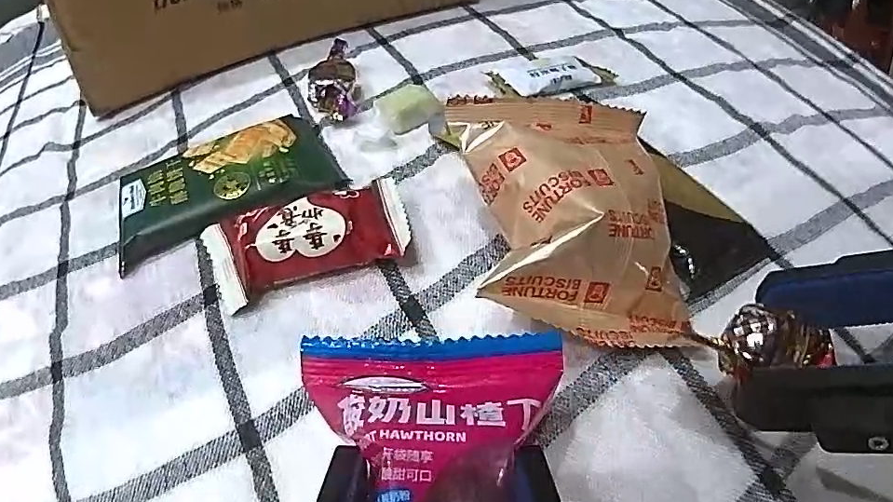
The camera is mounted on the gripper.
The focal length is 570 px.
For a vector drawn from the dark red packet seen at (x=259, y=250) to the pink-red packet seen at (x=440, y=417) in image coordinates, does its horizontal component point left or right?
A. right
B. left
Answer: A
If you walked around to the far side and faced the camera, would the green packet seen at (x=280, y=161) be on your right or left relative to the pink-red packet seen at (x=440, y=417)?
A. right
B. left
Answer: A
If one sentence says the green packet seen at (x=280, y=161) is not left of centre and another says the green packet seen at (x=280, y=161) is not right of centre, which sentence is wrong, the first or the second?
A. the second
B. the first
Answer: B
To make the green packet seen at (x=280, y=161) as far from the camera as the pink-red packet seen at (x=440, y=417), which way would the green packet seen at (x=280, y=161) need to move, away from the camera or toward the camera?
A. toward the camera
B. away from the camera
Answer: A
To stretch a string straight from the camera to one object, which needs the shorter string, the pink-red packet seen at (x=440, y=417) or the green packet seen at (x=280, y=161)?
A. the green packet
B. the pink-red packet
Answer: B
